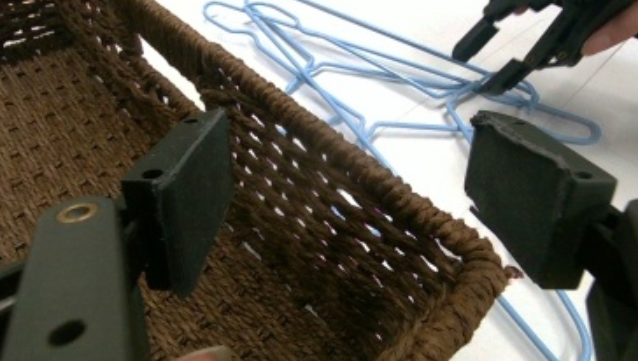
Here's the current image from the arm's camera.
Could you estimate how far the point at (162, 249) is from the camera, in m? Answer: It's 0.080 m away.
Could you estimate how far the point at (232, 132) is from the camera, in m? Answer: It's 0.189 m away.
Could you estimate how far the point at (407, 232) is from the camera, in m? Answer: It's 0.130 m away.
Could you estimate how far the point at (419, 309) is from the camera, in m? Answer: It's 0.134 m away.
Could you estimate how far the point at (372, 228) is from the camera, in m? Answer: It's 0.143 m away.
Could you estimate how far the point at (88, 170) is from the camera, in m? Answer: It's 0.251 m away.
